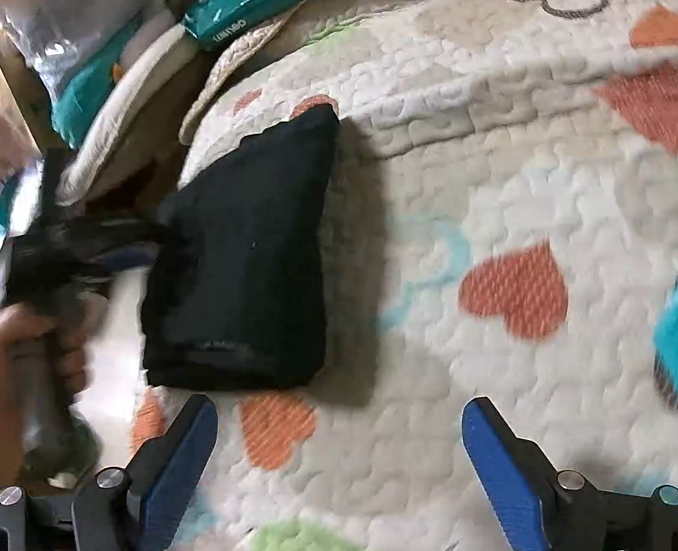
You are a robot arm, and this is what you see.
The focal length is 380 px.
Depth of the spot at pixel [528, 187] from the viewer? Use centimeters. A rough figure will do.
About 22 cm.
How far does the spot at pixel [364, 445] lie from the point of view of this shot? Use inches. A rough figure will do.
About 8 in.
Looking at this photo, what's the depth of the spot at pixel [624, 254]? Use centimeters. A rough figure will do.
About 17 cm.
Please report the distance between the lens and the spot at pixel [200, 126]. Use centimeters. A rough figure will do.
About 49 cm.
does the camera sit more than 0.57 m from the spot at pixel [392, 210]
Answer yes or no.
No.
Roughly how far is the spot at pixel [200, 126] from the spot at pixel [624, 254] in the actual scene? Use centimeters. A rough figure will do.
About 51 cm.
